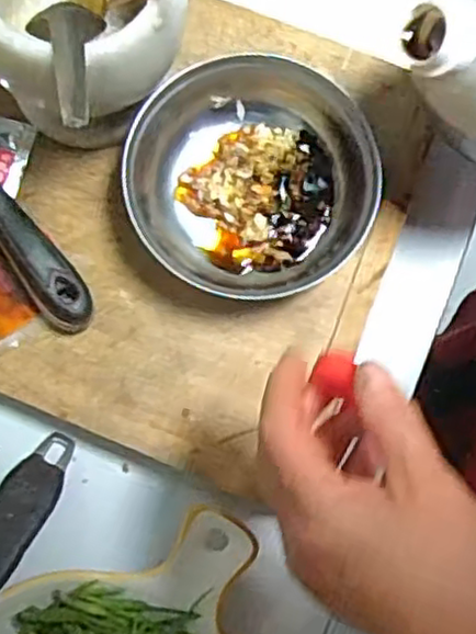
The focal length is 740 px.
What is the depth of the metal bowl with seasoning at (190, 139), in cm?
42.3
